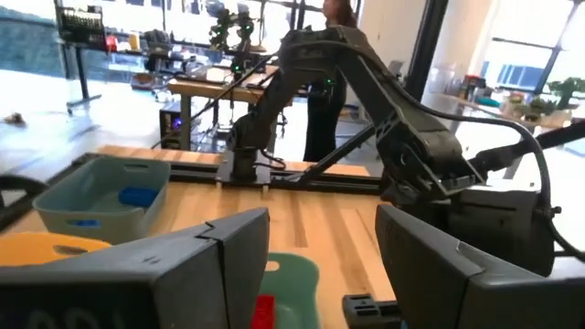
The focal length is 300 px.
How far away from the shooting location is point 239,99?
1856 mm

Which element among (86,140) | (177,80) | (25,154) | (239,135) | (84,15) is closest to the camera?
(239,135)

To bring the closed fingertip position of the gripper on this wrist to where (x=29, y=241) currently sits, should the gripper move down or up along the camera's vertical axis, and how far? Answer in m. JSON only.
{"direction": "down", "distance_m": 0.071}

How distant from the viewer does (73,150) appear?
102.37 inches

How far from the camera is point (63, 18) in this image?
337.4cm

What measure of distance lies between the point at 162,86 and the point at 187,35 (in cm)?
75.1

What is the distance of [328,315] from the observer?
0.40m

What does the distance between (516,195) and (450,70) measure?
4.12 meters

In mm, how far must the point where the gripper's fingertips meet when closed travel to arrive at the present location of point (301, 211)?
539

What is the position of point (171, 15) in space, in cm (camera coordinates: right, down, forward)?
(-157.7, -193.2, 372.1)

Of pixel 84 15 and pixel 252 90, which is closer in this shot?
pixel 252 90

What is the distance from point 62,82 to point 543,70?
6616 mm

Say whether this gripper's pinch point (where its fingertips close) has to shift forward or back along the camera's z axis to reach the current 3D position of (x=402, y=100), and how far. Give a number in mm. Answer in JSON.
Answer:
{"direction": "forward", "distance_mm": 227}

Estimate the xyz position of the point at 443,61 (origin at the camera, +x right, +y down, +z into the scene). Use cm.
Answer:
(191.1, -136.3, 378.9)

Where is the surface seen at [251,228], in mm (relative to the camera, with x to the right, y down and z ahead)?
(-12, 17, 84)

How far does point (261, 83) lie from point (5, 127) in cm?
272.2

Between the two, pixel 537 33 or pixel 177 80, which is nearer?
pixel 177 80

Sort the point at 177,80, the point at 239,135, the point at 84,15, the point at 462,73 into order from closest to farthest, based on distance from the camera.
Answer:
the point at 239,135
the point at 177,80
the point at 84,15
the point at 462,73

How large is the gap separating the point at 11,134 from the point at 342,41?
358.2 cm

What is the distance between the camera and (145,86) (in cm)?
394.6

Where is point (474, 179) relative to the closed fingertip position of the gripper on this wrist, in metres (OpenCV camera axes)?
(0.178, -0.006, 0.199)

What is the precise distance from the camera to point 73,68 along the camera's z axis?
384.1 centimetres

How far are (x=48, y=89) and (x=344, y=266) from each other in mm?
4831

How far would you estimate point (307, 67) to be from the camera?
44.0 centimetres

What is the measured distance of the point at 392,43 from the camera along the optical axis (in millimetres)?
3820

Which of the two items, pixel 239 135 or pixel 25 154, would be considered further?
pixel 25 154

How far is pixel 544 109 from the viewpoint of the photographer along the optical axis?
112.46 inches
